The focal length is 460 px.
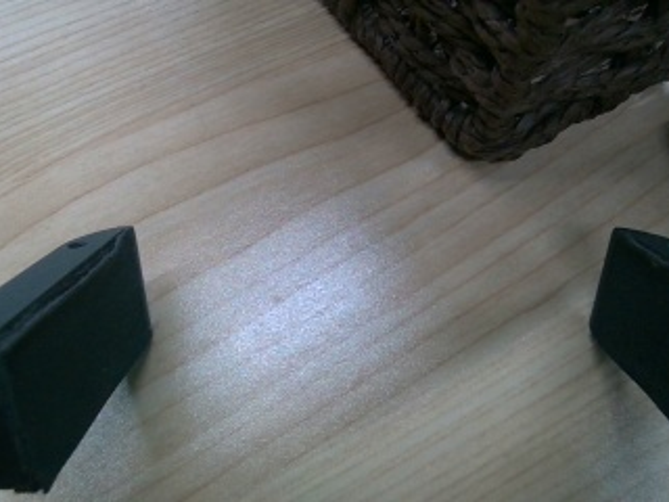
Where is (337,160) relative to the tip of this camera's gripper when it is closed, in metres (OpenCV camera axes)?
(-0.011, -0.025, 0.003)

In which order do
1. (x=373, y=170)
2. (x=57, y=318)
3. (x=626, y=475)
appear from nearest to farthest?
(x=57, y=318) < (x=626, y=475) < (x=373, y=170)

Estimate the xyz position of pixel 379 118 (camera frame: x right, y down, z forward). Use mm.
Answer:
(12, -35, 119)

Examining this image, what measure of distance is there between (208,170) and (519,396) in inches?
3.49

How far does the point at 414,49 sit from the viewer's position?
108 mm

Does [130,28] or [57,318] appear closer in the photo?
[57,318]

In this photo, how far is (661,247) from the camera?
2.91 inches

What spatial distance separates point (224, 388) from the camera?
0.310ft

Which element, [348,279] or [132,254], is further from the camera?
[348,279]

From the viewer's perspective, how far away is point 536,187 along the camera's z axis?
111mm

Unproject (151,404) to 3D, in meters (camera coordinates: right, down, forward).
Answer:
(-0.038, 0.032, 0.093)

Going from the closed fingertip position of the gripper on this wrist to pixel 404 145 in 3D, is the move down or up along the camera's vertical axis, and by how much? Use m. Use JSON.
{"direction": "up", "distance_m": 0.029}

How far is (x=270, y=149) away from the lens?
116 mm

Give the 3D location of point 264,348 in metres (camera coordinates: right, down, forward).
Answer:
(-0.015, 0.021, 0.097)

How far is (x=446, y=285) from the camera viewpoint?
0.335 feet

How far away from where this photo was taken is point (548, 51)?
8.0 centimetres

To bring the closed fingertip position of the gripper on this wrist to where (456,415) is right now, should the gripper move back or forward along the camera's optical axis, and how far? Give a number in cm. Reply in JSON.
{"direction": "back", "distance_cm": 1.9}

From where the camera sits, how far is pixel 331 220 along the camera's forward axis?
0.356ft

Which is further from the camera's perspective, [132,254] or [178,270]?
[178,270]

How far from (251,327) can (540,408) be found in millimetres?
63

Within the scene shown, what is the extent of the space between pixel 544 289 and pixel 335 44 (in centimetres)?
8.7

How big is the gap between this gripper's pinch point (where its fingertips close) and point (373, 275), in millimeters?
9

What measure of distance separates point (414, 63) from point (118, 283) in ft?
0.27

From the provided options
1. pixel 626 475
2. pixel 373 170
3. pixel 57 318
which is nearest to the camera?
pixel 57 318

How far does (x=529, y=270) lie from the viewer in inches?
4.07

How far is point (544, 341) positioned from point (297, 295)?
0.06 m
